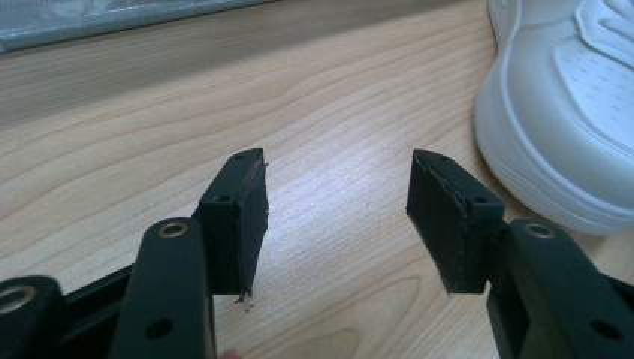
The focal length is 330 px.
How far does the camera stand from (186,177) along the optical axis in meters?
0.149

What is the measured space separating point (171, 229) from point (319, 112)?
0.128m

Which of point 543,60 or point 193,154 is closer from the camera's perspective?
point 193,154

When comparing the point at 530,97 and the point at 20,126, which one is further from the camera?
the point at 530,97

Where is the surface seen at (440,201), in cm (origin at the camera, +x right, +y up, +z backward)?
(3.4, -0.6, -9.0)

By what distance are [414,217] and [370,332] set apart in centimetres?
5.8

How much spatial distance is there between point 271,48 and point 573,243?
18.6 cm

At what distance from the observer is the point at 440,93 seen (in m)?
0.224

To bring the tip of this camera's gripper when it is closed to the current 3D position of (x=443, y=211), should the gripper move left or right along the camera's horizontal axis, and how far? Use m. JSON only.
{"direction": "right", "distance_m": 0.025}

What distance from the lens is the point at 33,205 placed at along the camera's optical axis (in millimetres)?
128

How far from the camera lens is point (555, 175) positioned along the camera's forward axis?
168 millimetres

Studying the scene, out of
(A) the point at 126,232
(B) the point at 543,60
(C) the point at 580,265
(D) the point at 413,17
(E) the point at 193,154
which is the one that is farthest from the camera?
(D) the point at 413,17

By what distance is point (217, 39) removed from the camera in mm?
196

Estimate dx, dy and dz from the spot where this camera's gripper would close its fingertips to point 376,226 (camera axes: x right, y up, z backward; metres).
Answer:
(0.019, -0.021, -0.049)

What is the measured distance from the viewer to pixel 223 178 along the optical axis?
8.9cm

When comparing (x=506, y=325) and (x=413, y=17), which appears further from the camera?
(x=413, y=17)

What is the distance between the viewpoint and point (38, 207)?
0.420ft

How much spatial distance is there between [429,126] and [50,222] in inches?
7.85

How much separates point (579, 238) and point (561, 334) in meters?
0.182

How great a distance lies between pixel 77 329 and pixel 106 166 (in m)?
0.099

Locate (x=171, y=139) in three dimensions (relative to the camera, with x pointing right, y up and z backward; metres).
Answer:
(-0.071, 0.019, -0.157)

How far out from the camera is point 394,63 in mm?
227

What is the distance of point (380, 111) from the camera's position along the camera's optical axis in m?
0.201

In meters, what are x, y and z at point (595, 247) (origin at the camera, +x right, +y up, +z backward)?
(0.164, -0.040, -0.189)

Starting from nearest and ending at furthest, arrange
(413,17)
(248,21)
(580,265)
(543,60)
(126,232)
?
(580,265), (126,232), (543,60), (248,21), (413,17)

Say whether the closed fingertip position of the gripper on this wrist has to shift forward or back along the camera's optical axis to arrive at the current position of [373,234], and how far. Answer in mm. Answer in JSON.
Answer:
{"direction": "forward", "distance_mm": 47}

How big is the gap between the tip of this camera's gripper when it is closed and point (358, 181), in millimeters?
61
